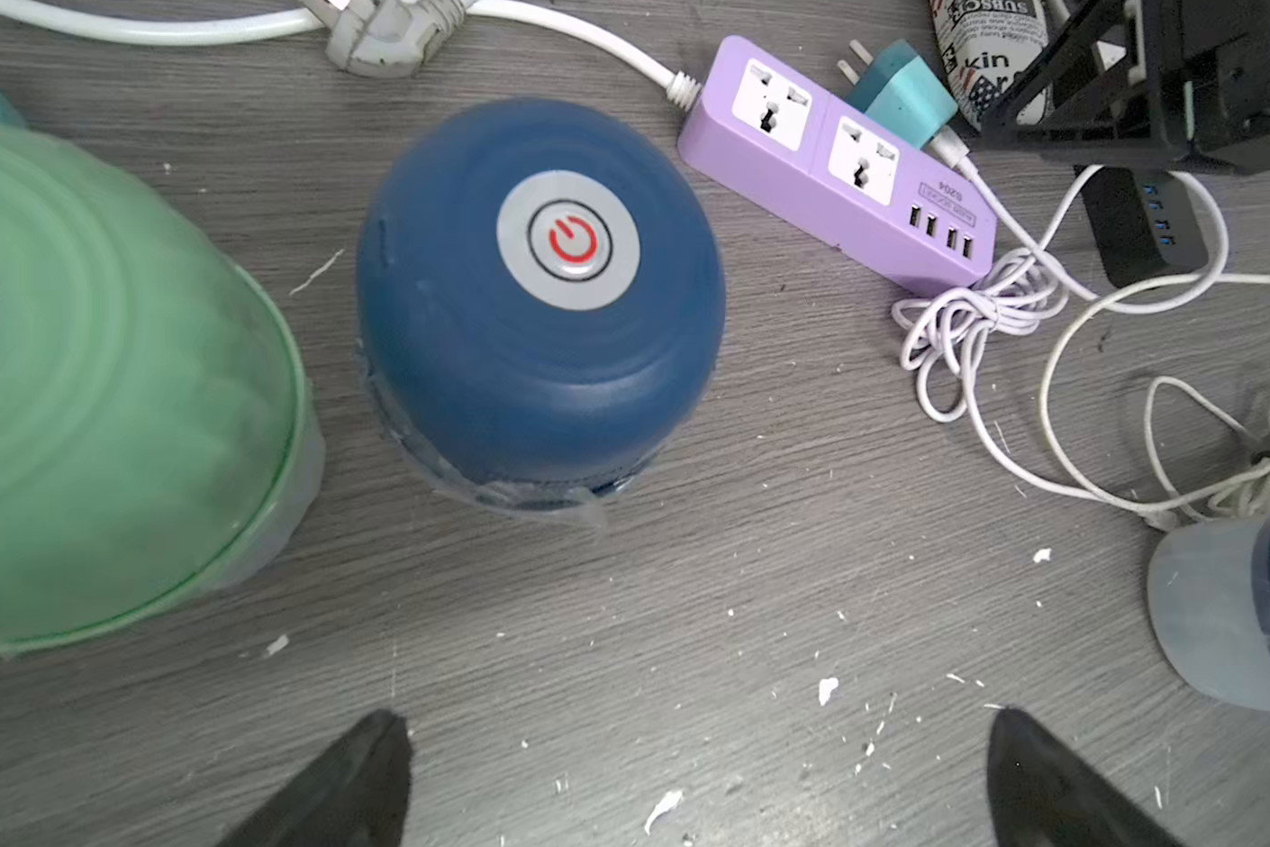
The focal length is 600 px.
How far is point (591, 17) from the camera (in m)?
0.28
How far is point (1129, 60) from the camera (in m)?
0.24
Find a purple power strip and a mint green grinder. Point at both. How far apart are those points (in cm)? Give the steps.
Purple power strip: pixel (772, 136), depth ≈ 26.2 cm
Mint green grinder: pixel (64, 447), depth ≈ 9.3 cm
Offset in the image plane ≈ 17.7 cm
Depth offset = 26.2 - 9.3 = 16.9 cm
Distance = √(offset in the image plane² + depth offset²) = √(17.7² + 16.9²) = 24.5 cm
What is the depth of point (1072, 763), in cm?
7.9
